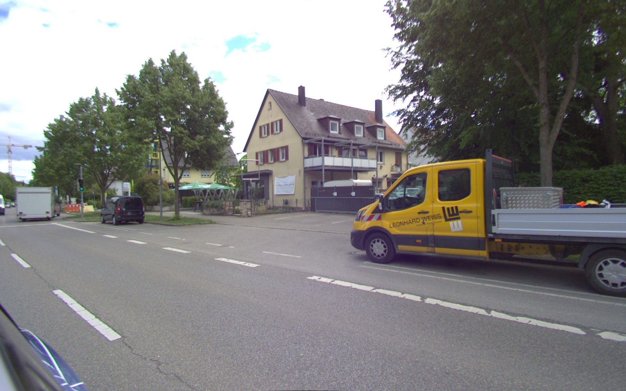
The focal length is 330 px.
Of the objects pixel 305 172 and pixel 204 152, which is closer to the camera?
pixel 204 152

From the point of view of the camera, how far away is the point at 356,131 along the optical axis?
35095 mm

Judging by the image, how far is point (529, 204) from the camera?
543 cm

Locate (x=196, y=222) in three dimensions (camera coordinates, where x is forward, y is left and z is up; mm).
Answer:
(19924, 6821, -1689)

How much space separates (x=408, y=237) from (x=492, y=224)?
1.59 m

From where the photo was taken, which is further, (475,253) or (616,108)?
(616,108)

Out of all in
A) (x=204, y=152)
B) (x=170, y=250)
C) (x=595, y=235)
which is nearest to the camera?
(x=595, y=235)

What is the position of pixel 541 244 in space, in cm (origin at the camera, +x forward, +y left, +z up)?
(569, -409, -85)

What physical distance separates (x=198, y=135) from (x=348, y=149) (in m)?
17.1

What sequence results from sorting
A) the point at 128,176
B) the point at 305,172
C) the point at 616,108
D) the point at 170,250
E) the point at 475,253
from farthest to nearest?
the point at 128,176, the point at 305,172, the point at 616,108, the point at 170,250, the point at 475,253

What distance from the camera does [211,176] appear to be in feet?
156

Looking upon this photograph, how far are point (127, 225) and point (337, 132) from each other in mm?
20033

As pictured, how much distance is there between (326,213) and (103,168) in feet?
71.0

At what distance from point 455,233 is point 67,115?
1405 inches

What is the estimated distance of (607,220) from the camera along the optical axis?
4708mm

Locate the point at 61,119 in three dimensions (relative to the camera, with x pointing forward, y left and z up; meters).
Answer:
(29.92, 22.66, 6.68)

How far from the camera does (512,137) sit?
11.4 meters

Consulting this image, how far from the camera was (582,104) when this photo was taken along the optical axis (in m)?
15.7

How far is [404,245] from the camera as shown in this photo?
22.6 feet

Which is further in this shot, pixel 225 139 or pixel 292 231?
pixel 225 139

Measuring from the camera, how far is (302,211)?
83.8ft

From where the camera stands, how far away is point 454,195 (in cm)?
655

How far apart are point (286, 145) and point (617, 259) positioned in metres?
27.2
